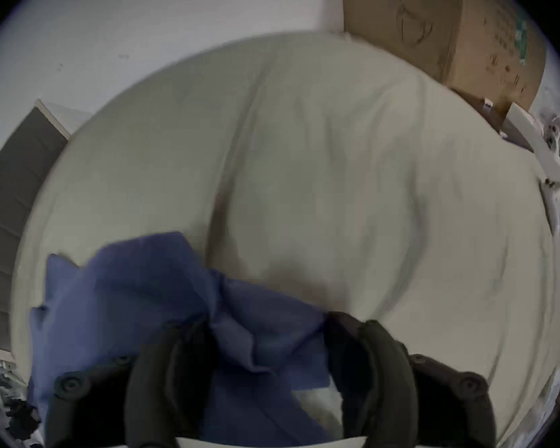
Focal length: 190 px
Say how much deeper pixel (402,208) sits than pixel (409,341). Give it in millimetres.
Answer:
36 millimeters
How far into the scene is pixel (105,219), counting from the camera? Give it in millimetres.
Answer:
153 millimeters
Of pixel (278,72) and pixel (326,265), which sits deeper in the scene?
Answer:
pixel (278,72)
